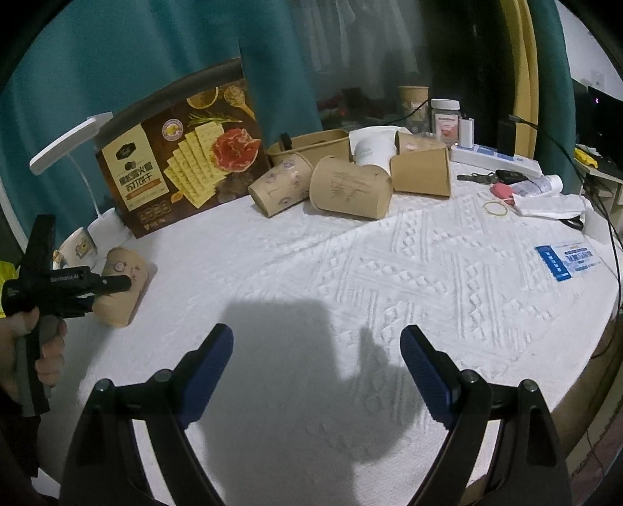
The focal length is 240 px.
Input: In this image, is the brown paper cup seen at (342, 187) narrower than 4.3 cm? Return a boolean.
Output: false
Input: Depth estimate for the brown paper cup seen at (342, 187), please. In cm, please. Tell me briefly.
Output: Depth: 26 cm.
